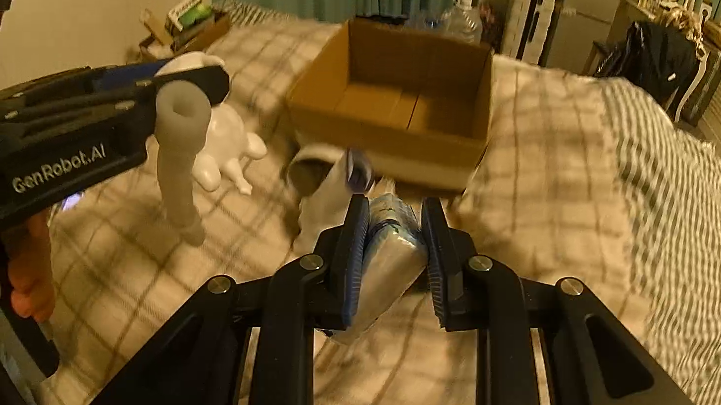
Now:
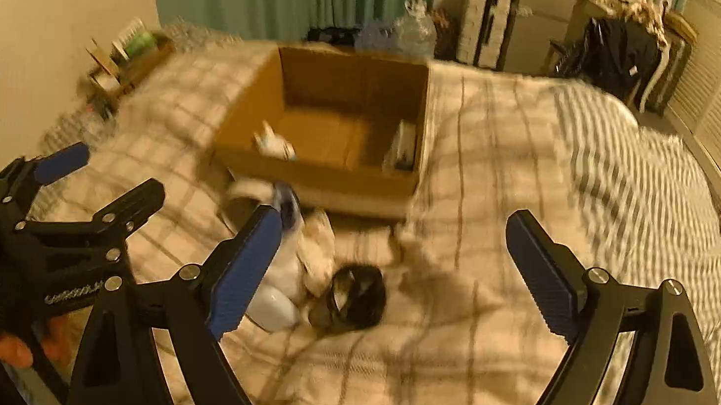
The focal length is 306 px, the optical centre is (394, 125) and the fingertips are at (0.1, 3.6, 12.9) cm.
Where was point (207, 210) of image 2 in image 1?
[270, 173]
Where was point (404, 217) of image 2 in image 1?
[464, 190]
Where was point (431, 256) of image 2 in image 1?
[491, 226]
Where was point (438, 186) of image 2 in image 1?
[495, 164]
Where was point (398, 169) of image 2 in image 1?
[469, 138]
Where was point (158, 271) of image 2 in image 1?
[217, 231]
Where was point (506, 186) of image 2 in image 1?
[559, 168]
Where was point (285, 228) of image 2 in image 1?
[356, 193]
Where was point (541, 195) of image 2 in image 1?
[590, 178]
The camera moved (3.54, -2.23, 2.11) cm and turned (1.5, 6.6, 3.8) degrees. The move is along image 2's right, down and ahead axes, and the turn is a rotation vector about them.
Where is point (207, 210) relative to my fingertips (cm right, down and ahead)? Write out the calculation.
Same point in image 1: (270, 173)
Lens distortion: too large to triangulate
Depth by eye ≈ 28.6 cm
Right of the camera ≈ -21.0 cm
Down from the camera ≈ 9.5 cm
From the fingertips = (right, down, depth) − fingertips = (-21.0, 9.5, 28.6) − (0.1, 3.6, 12.9) = (-21.1, 5.9, 15.7) cm
Is that point where the fingertips would close? no
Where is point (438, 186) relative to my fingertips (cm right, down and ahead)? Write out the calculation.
Same point in image 1: (495, 164)
Lens distortion: too large to triangulate
Depth by eye ≈ 37.5 cm
Right of the camera ≈ 5.5 cm
Down from the camera ≈ 7.6 cm
From the fingertips = (right, down, depth) − fingertips = (5.5, 7.6, 37.5) − (0.1, 3.6, 12.9) = (5.4, 4.0, 24.6) cm
Is that point where the fingertips would close? no
